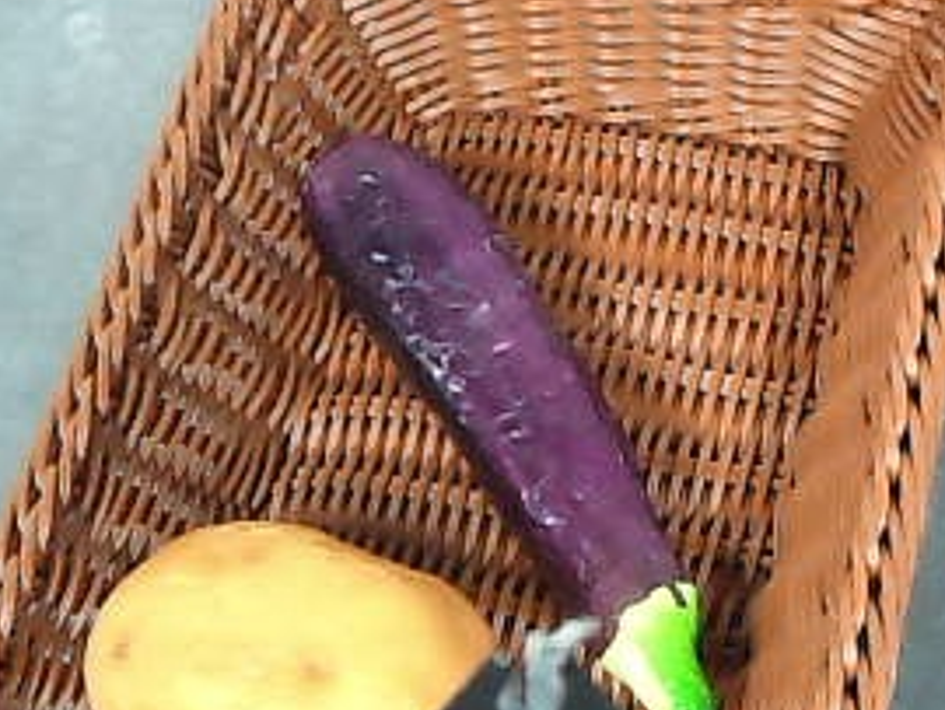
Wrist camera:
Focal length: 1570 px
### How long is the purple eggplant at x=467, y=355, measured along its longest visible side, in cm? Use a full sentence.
At its longest, the purple eggplant at x=467, y=355 measures roughly 15.1 cm.

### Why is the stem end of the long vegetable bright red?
It's green, not red.

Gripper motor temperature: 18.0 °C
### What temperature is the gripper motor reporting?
The gripper motor is reporting 18.0 °C.

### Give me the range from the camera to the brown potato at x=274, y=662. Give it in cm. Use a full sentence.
In this image, the depth of the brown potato at x=274, y=662 is roughly 31.4 cm.

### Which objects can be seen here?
Eggplant, yellowish potato-like item, wicker basket, part of a dark gripper

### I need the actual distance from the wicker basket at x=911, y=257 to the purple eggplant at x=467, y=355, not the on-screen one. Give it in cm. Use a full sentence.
The straight-line distance between the wicker basket at x=911, y=257 and the purple eggplant at x=467, y=355 is 10.1 cm.

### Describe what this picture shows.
A long purple eggplant and a yellowish, potato-like object lie in a brown wicker basket, with part of a dark gripper at the bottom edge.

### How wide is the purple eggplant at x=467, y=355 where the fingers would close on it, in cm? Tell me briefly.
In reality, the purple eggplant at x=467, y=355 is 3.2 cm wide.

